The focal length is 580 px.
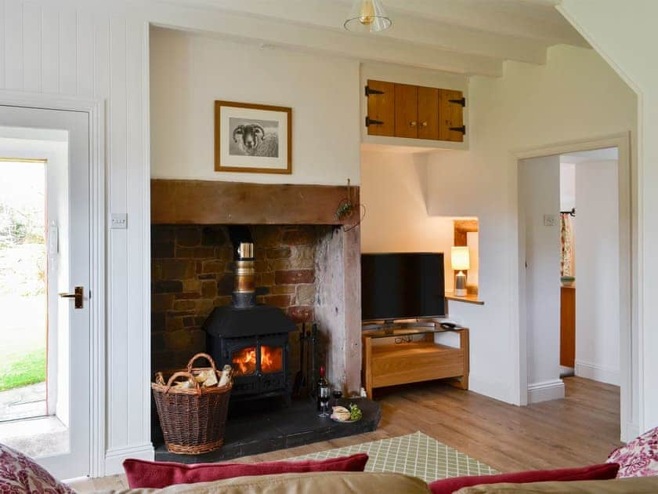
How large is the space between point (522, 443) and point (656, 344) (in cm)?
142

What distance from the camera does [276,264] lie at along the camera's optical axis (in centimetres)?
482

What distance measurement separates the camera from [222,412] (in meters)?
3.61

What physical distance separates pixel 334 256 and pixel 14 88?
2.50 metres

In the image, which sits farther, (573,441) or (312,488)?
(573,441)

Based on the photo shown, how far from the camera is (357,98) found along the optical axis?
4.60m

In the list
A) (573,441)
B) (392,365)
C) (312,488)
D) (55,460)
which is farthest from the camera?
(392,365)

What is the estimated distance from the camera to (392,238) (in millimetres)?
5590

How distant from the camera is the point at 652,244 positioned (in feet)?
9.34

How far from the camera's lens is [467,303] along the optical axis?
210 inches

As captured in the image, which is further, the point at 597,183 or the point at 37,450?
the point at 597,183

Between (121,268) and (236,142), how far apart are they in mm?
1225

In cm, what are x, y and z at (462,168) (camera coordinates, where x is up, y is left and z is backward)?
(73, -124, -537)

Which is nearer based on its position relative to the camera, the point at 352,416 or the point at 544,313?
the point at 352,416

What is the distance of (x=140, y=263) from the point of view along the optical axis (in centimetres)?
357

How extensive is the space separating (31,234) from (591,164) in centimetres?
502

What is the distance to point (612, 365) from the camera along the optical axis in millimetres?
5520

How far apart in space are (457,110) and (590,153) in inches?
50.5

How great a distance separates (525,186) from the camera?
16.2 feet

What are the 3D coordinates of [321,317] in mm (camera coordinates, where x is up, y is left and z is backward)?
(-592, 63, -4863)

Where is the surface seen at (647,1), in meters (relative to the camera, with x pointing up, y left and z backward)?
(1.19, -1.54, -2.78)

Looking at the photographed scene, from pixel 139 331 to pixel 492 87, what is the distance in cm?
358

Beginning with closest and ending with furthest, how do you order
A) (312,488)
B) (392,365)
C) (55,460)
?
(312,488)
(55,460)
(392,365)
